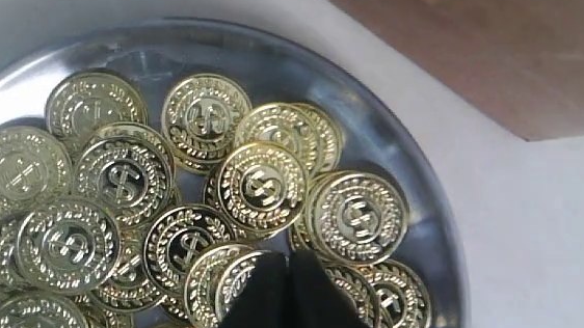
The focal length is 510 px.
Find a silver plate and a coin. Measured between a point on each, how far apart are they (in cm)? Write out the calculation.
Silver plate: at (157, 52), depth ≈ 19.0 cm
Coin: at (21, 169), depth ≈ 18.1 cm
Gap in the image plane ≈ 6.2 cm
Depth gap = 19.0 − 18.1 = 0.9 cm
Distance = √(gap in the image plane² + depth gap²) = √(6.2² + 0.9²) = 6.3 cm
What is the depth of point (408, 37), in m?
0.190
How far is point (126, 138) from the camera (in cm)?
18.6
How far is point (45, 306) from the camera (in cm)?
17.7
